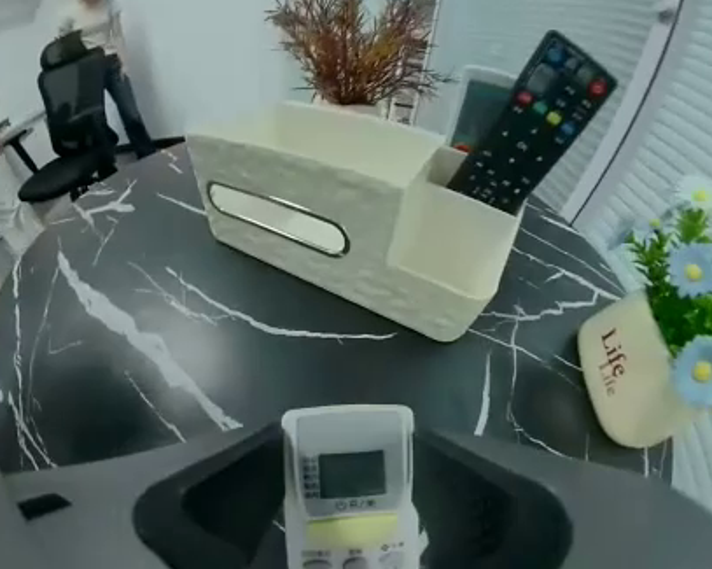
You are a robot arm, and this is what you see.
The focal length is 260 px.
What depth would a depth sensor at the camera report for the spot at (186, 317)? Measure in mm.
approx. 182 millimetres
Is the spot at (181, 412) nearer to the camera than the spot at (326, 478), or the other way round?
the spot at (326, 478)
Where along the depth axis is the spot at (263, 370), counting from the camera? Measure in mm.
approx. 164 millimetres
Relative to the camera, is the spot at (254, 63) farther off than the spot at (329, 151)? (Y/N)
Y
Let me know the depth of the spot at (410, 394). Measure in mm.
approx. 167 millimetres
